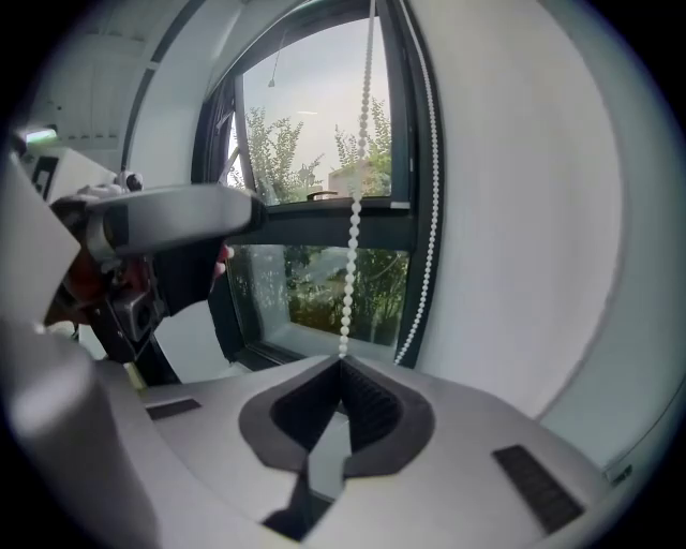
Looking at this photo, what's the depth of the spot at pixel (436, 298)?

around 0.22 meters

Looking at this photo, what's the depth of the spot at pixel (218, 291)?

around 0.60 meters

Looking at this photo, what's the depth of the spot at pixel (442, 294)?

around 0.20 meters

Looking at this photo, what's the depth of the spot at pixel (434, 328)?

around 0.22 meters

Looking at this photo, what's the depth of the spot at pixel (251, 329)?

around 0.78 meters

